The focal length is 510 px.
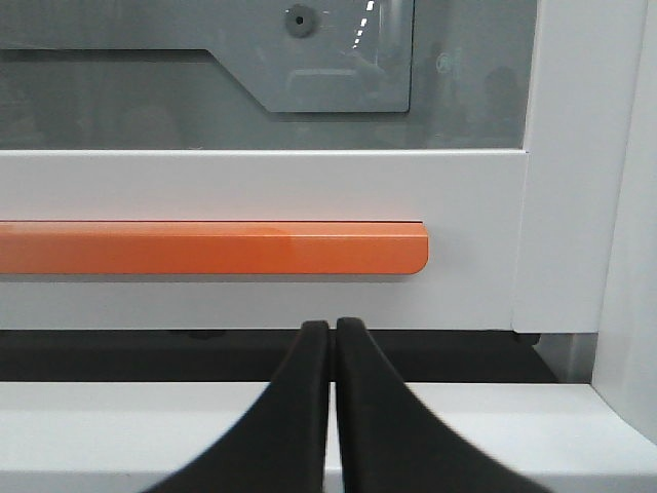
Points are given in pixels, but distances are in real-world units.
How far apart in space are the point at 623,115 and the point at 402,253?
125 mm

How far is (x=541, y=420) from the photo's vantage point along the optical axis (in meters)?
0.27

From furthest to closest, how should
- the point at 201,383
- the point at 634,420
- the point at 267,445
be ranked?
1. the point at 201,383
2. the point at 634,420
3. the point at 267,445

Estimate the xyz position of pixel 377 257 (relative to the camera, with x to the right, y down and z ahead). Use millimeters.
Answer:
(25, 15, 268)

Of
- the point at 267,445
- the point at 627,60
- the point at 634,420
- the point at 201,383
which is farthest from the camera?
the point at 201,383

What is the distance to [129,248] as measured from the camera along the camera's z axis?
0.26m

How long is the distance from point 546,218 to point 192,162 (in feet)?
0.62

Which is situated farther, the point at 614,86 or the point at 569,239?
the point at 569,239

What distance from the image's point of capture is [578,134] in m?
0.25

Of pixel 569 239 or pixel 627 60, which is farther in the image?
pixel 569 239

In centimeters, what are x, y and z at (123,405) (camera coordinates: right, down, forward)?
(-11.7, 10.0, 28.8)

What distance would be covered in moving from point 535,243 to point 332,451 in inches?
5.92

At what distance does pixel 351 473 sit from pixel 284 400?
0.02 metres

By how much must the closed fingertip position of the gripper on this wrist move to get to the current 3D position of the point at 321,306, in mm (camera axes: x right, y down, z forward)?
(-5, 14, 169)

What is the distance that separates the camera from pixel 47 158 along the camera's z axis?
272 millimetres

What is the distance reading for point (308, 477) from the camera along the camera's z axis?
0.06 metres

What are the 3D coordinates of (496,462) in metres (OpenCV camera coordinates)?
(0.021, 0.030, 0.066)

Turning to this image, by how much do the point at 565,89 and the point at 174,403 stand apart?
0.870 feet

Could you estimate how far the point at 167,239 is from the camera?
26.4 cm

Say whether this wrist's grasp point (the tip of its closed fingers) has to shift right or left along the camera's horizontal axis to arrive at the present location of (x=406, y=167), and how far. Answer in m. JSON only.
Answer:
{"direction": "right", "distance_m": 0.040}

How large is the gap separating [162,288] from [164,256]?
2.8 centimetres

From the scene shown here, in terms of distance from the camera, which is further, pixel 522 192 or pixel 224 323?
pixel 224 323

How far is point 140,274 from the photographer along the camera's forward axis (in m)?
0.28

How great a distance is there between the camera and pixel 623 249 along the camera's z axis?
0.849 ft

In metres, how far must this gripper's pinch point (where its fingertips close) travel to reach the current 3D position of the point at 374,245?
0.15

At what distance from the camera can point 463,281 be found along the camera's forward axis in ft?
0.92

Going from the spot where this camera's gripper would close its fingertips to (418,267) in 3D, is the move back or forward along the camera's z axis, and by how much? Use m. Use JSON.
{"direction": "forward", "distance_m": 0.149}
